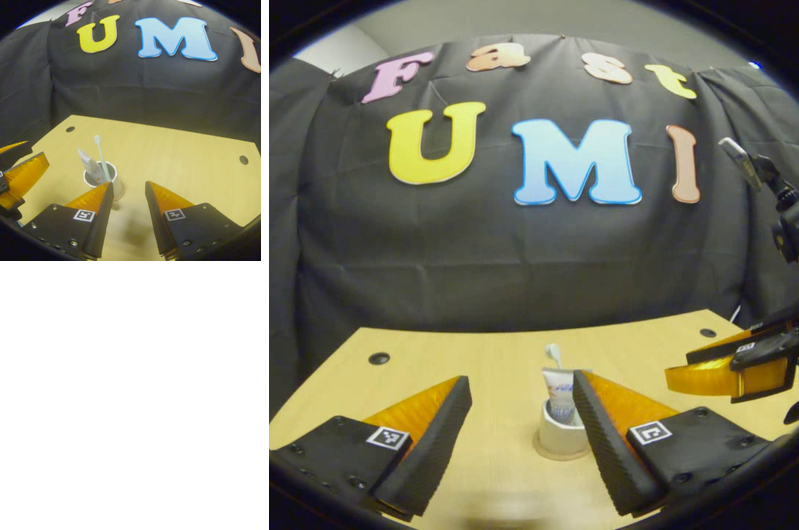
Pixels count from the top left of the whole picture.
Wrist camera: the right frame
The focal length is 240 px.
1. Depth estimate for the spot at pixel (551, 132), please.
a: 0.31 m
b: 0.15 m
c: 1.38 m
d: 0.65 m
d: 0.65 m
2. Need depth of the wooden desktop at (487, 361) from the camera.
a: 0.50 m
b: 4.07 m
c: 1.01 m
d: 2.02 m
a: 0.50 m
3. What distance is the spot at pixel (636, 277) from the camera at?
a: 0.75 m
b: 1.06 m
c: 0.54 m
a: 0.75 m
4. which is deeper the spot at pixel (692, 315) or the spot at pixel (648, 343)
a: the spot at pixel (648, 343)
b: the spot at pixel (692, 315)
b: the spot at pixel (692, 315)
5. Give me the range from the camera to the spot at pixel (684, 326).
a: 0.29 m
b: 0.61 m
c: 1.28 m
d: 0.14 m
b: 0.61 m
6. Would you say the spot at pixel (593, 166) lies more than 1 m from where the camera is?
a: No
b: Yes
a: No
